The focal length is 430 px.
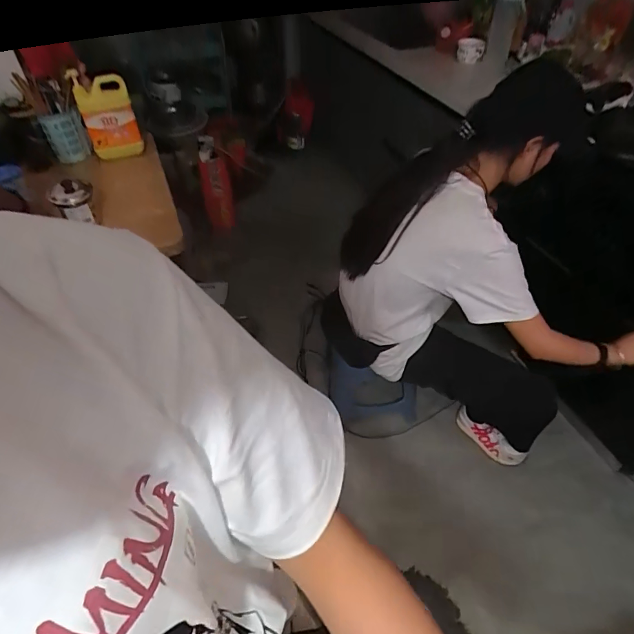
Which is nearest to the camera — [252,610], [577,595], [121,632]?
[121,632]

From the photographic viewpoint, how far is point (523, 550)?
4.034ft

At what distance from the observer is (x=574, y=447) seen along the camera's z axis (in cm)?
133.5

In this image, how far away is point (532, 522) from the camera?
125.7 cm

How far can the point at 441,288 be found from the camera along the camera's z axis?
40.05 inches

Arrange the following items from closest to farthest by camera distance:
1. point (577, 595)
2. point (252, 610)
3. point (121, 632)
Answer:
1. point (121, 632)
2. point (252, 610)
3. point (577, 595)

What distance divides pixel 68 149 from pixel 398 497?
4.677 ft

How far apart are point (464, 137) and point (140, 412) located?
101.3 centimetres

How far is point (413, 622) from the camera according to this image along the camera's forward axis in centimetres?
27.4

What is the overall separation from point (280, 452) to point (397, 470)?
1.057m

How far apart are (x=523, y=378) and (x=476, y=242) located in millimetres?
553

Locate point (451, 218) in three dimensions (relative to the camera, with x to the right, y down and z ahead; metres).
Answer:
(0.286, -0.210, 0.923)

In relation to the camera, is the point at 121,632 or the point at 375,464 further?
the point at 375,464

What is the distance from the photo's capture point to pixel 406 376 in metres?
1.400

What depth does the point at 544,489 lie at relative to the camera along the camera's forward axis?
1.288 m

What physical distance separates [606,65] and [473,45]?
1.450 feet

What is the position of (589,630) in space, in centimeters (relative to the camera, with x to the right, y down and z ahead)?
(68.8, 79.2, 109.7)

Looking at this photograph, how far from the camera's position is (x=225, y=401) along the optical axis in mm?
223

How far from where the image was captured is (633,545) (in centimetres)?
118.0

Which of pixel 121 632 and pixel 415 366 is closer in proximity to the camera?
pixel 121 632

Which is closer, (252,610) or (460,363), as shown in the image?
(252,610)

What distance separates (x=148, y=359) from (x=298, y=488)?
0.466ft

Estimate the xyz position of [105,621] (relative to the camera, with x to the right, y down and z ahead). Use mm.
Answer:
(-88, 126, 181)
